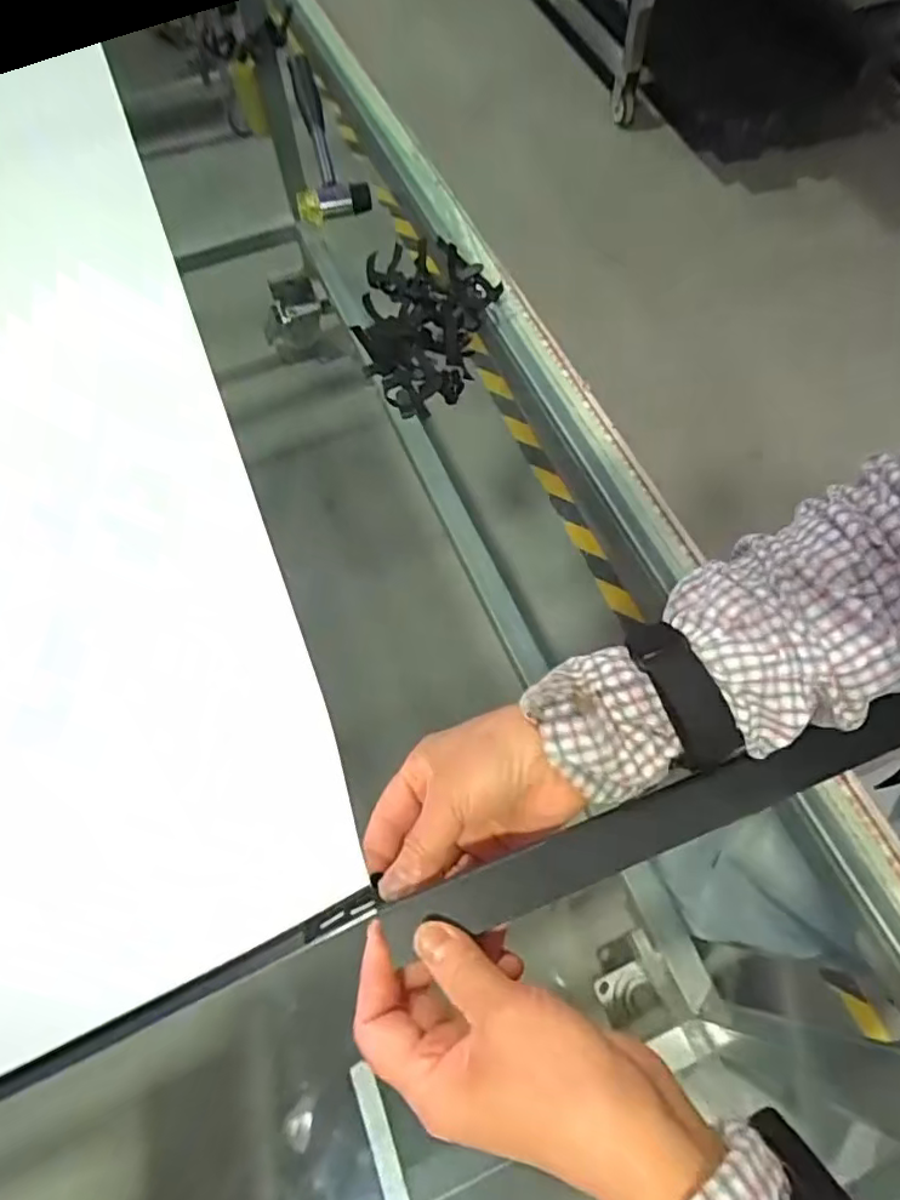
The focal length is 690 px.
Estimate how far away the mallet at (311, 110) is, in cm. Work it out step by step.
Opposite edges: (303, 54), (316, 224)
True size ≈ 16.3 cm
Size in pixels = √((316 - 303)² + (224 - 54)²) = 170 px
Distance = focal length × true size / size in pixels = 690 × 16.3 / 170 = 66.2 cm
